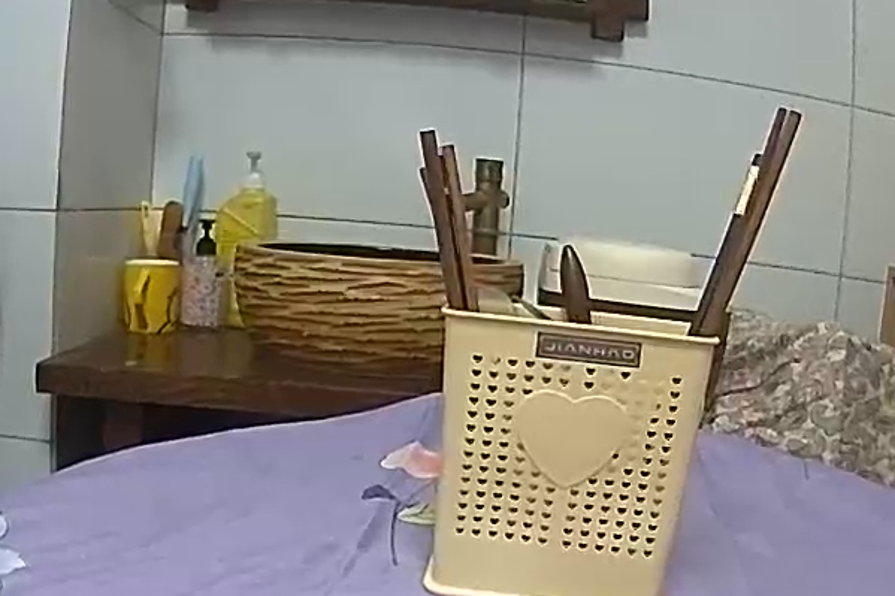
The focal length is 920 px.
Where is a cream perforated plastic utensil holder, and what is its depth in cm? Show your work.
Location: (574, 427)
Edge pixels: (441, 446), (686, 474)
Size in pixels = sqrt((686 - 441)^2 + (474 - 446)^2) = 247 px
Actual size: about 12.9 cm
Distance from the camera = focal length * actual size / size in pixels = 920 * 12.9 / 247 = 48.0 cm
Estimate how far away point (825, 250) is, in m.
1.38
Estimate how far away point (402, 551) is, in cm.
53.6
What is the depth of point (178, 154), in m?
1.46
